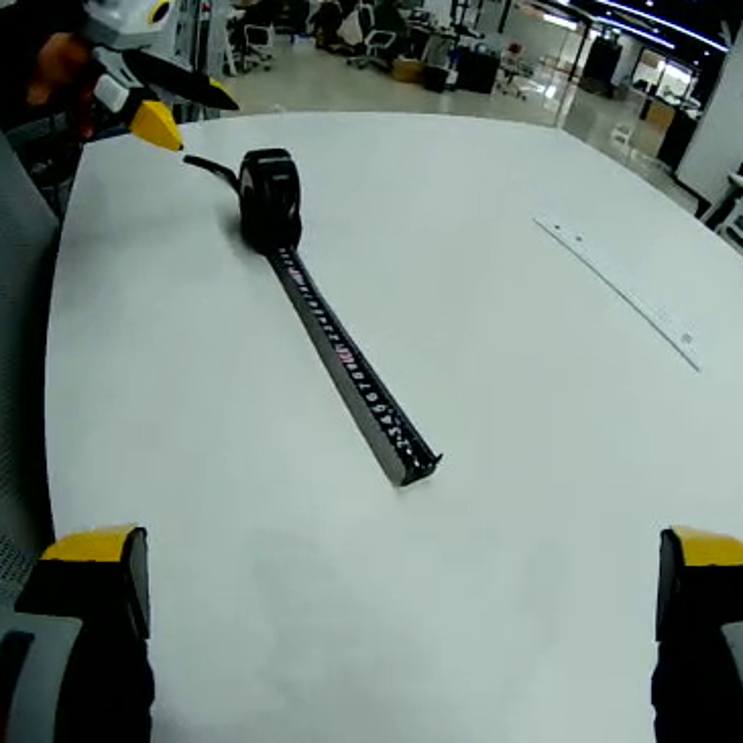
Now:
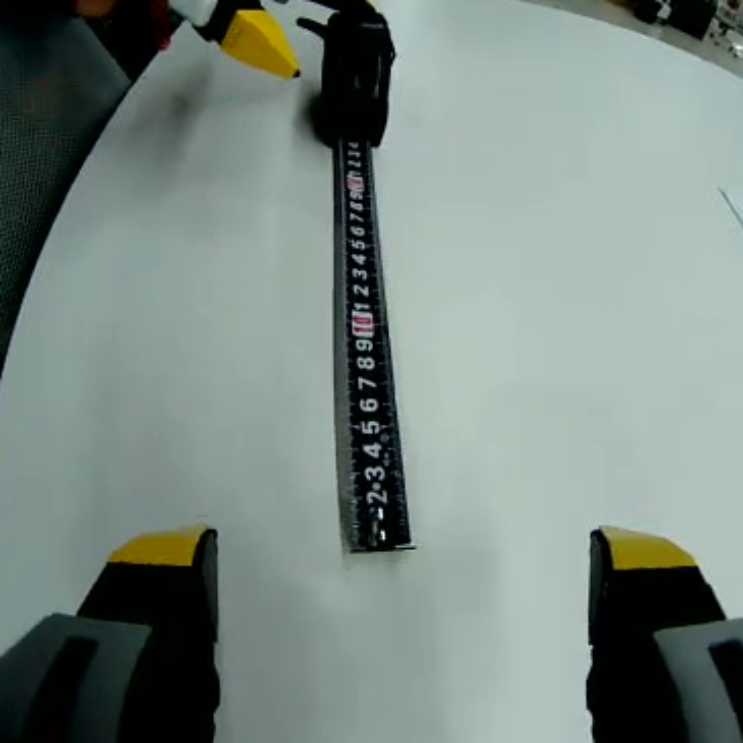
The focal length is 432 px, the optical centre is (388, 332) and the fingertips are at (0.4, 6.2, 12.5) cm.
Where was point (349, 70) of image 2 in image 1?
[272, 196]
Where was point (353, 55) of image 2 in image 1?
[269, 186]
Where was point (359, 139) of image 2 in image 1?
[285, 246]
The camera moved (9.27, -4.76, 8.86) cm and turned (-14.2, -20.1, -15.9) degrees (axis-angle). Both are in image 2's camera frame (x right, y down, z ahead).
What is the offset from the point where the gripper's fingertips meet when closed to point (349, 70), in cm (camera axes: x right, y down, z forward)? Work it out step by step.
Same point in image 1: (272, 196)
Lens distortion: large, but it has little effect on this depth
With the camera's turn undone = (272, 196) rotated by (14.2, 20.1, 15.9) degrees = (483, 61)
Shift in x = 483 - 349 = 134 px
Pixels from centre = 483 - 388 = 95 px
Depth = (focal length × move right - pixels from centre × move ahead) / shift = (432 × 9.27 - 95 × 8.86) / 134 = (4004.64 - 841.7) / 134 = 3162.94 / 134 = 23.6 cm
Right of the camera ≈ -2.5 cm
Down from the camera ≈ -16.6 cm
From the fingertips = (right, down, depth) - fingertips = (-2.5, -16.6, 23.6) - (0.4, 6.2, 12.5) = (-2.9, -22.8, 11.1) cm
Between the fingers? no
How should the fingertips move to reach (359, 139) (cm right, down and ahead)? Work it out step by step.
Same point in image 1: (285, 246)
Lens distortion: small
With the camera's turn undone = (285, 246) rotated by (14.2, 20.1, 15.9) degrees = (481, 123)
Shift in x = 481 - 359 = 122 px
Pixels from centre = 481 - 388 = 93 px
Depth = (focal length × move right - pixels from centre × move ahead) / shift = (432 × 9.27 - 93 × 8.86) / 122 = (4004.64 - 823.98) / 122 = 3180.66 / 122 = 26.1 cm
Right of the camera ≈ -1.9 cm
Down from the camera ≈ -12.6 cm
From the fingertips = (right, down, depth) - fingertips = (-1.9, -12.6, 26.1) - (0.4, 6.2, 12.5) = (-2.3, -18.8, 13.6) cm
Between the fingers? no
